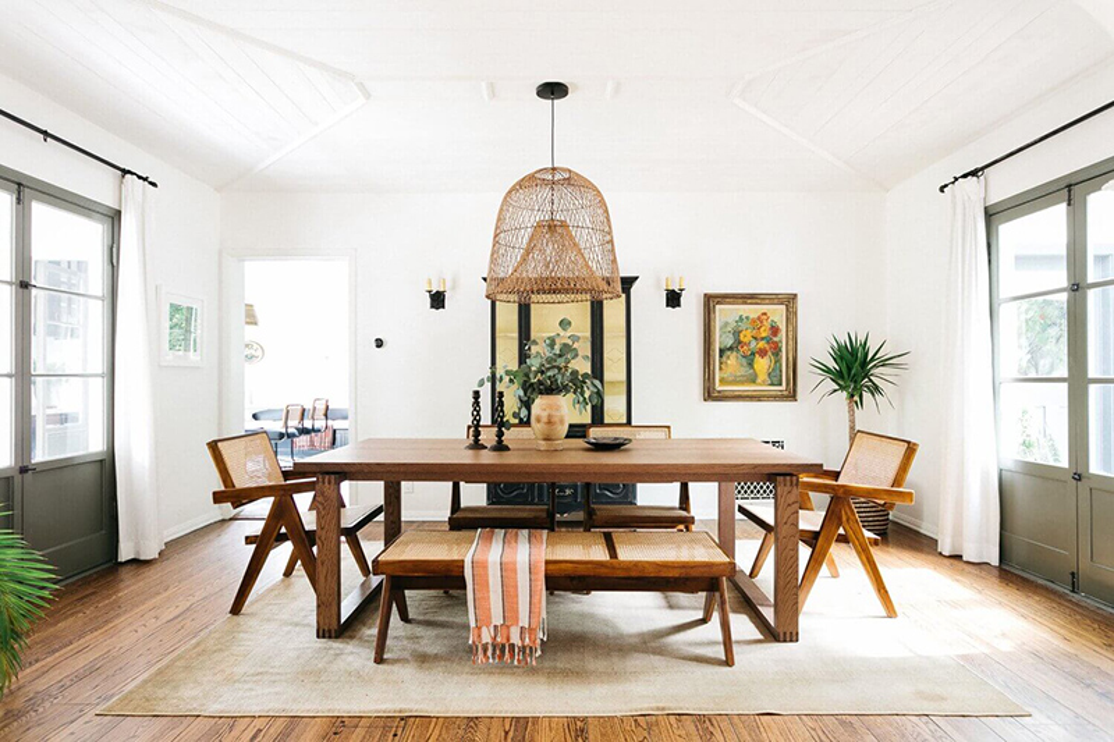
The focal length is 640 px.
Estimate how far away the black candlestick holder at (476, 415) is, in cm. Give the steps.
Edges: (478, 389), (473, 450)
Actual size ≈ 31.7 cm
Apparent size = √((478 - 473)² + (450 - 389)²) = 61 px
Depth = focal length × actual size / apparent size = 640 × 31.7 / 61 = 332.6 cm
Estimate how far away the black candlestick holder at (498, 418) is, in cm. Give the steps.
Edges: (498, 391), (504, 451)
Actual size ≈ 30.3 cm
Apparent size = √((504 - 498)² + (451 - 391)²) = 60 px
Depth = focal length × actual size / apparent size = 640 × 30.3 / 60 = 323.2 cm
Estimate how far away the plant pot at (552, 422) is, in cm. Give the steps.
Edges: (549, 394), (549, 449)
Actual size ≈ 26.7 cm
Apparent size = 449 - 394 = 55 px
Depth = focal length × actual size / apparent size = 640 × 26.7 / 55 = 310.7 cm
